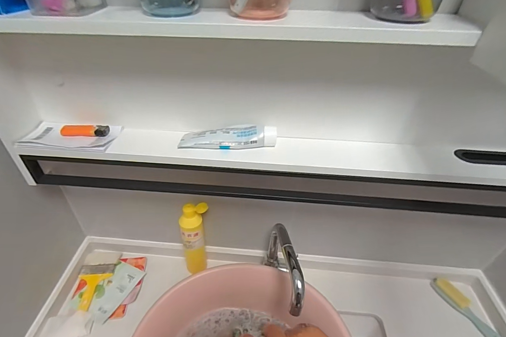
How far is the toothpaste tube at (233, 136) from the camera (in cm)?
48.8
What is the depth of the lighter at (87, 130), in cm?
51.7
